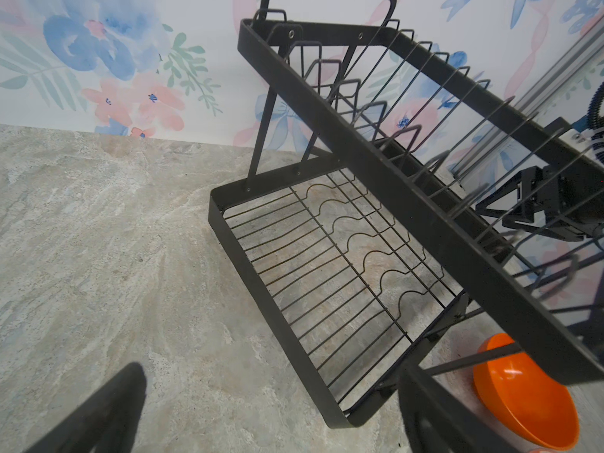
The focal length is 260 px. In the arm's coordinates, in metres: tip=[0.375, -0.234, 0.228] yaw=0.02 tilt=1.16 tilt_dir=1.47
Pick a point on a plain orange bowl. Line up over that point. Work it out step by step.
Plain orange bowl: at (525, 398)
Where the gripper would land: (213, 426)
Offset right in the image ≈ 0.387 m
Offset up in the image ≈ 0.025 m
Image right, in the arm's axes = (cos(yaw), sin(yaw)) = (cos(0.02), sin(0.02)) = (1.000, 0.020)
Image up, in the arm's axes = (-sin(yaw), cos(yaw)) = (-0.020, 1.000)
Move = offset right × image right + offset up × image up = 0.387 × (1.000, 0.020) + 0.025 × (-0.020, 1.000) = (0.387, 0.033) m
Goal = tip + move = (0.375, -0.234) + (0.387, 0.033) = (0.762, -0.201) m
Distance to move = √(0.387² + 0.033²) = 0.388 m
Lined up already (within 0.02 m)? 0.388 ≥ 0.02, so no
